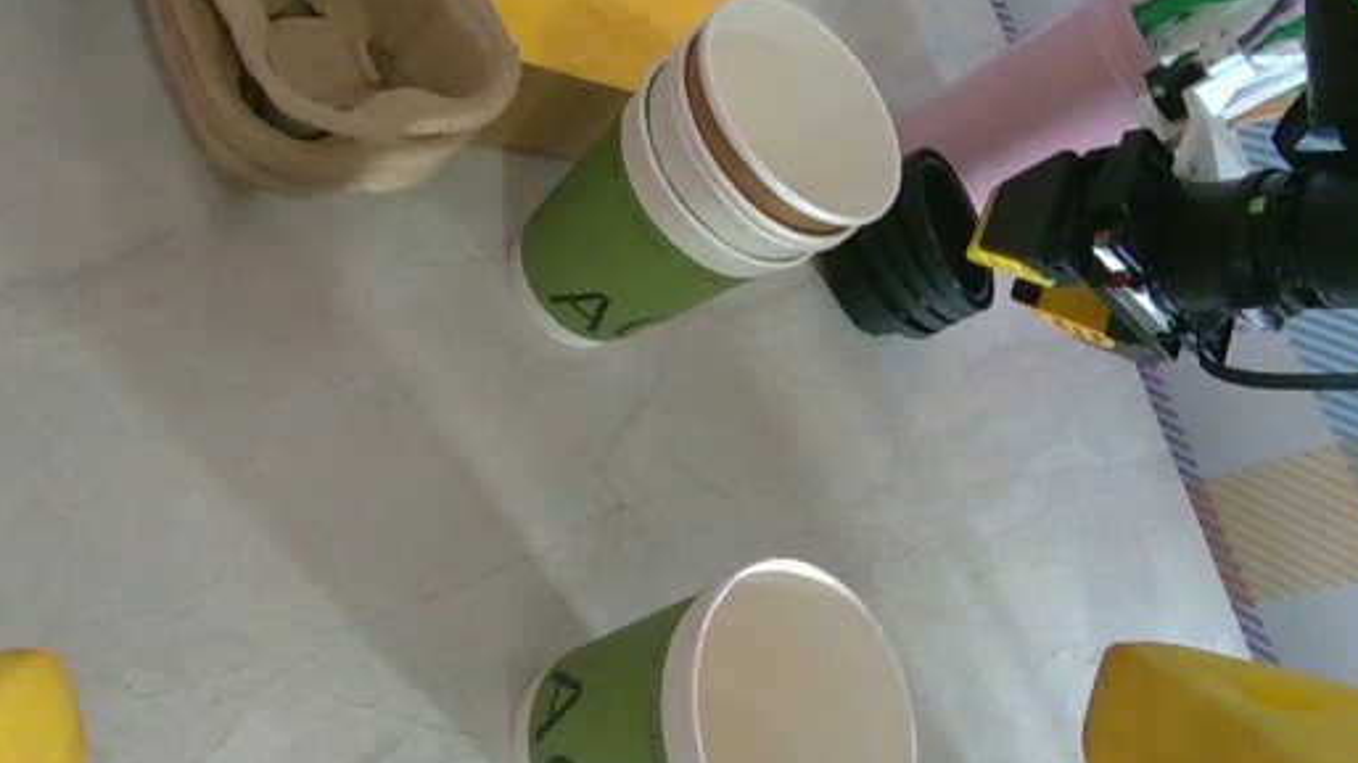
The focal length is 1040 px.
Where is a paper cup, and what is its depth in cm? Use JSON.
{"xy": [730, 732], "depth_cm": 32.7}
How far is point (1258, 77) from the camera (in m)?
0.497
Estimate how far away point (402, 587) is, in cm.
35.1
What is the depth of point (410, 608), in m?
0.350
